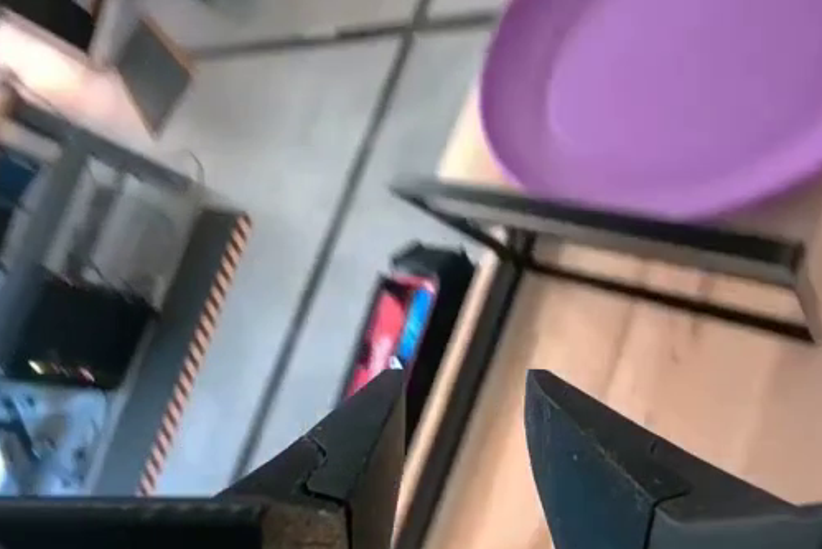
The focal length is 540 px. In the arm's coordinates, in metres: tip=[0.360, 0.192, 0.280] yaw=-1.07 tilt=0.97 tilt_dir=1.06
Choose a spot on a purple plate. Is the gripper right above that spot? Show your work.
Purple plate: pixel (674, 106)
Spot straight below the gripper: (734, 488)
Error right in the image ≈ 0.036 m, ignoring height (the point only appears left of the landing spot because of the viewpoint)
Error up in the image ≈ 0.156 m
Image right, in the arm's axes = (cos(yaw), sin(yaw)) = (cos(-1.07), sin(-1.07)) = (0.480, -0.877)
Image up, in the arm's axes = (-sin(yaw), cos(yaw)) = (0.877, 0.480)
Move = error right * image right + error up * image up = 0.036 * (0.480, -0.877) + 0.156 * (0.877, 0.480) = (0.154, 0.043) m
Target = tip + move = (0.360, 0.192) + (0.154, 0.043) = (0.514, 0.235) m
Length of the move = sqrt(0.154^2 + 0.043^2) = 0.160 m
Lined up (within 0.02 m)? 0.160 >= 0.02, so no
